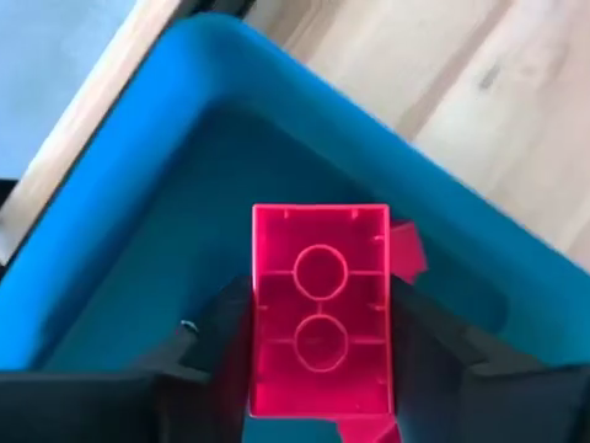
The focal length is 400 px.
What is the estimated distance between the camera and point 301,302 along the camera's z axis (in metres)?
0.091

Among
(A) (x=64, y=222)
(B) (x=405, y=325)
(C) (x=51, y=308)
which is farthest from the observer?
(C) (x=51, y=308)

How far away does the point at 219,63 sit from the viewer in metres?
0.145

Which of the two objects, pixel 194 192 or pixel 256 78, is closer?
pixel 256 78

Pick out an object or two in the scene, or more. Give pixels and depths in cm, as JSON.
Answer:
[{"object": "red block", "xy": [321, 307], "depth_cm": 9.1}]

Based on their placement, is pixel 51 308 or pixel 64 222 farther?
pixel 51 308

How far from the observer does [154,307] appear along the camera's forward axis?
0.620 feet

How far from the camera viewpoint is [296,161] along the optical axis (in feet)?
0.611

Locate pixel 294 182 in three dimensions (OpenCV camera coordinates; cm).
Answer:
(-0.1, -1.8, 18.7)

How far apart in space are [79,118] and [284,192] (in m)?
0.104

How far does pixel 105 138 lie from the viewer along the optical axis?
0.122m

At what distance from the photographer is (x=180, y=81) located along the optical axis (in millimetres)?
141

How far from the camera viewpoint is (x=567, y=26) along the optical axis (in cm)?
18.5

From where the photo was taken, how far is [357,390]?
0.291 feet

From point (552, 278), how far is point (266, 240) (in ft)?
0.361

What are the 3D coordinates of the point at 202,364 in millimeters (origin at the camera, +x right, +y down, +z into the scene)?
(-14, 22, 59)

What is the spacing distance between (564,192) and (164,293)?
0.638 ft

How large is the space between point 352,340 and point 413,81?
14.0cm
